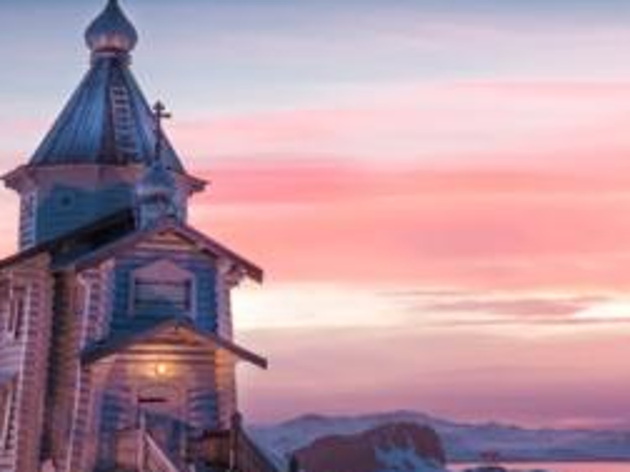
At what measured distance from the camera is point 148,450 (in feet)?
88.0

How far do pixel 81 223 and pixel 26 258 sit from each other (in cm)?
289

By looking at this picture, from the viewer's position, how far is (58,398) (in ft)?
99.3

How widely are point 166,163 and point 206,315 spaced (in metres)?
6.22

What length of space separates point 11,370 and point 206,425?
658 cm

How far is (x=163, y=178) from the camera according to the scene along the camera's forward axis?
3074 centimetres

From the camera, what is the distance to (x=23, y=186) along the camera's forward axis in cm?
3549

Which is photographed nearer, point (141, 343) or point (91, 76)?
point (141, 343)

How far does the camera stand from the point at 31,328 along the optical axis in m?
30.9

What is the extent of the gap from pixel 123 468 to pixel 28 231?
10.0 metres

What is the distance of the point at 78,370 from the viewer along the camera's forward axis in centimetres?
2865

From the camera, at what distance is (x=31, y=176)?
34.8 meters

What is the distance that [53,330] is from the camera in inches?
1219

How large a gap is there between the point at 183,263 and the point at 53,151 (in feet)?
24.1

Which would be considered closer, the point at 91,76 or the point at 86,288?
the point at 86,288

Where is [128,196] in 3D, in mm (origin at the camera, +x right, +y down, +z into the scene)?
(-5921, -1257, 34177)

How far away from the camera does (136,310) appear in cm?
2965

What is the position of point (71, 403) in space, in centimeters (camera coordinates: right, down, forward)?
(-674, 464, 2976)

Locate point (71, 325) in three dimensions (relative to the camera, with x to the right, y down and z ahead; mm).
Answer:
(-6917, 2564, 30541)

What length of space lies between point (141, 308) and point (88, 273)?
1.73m
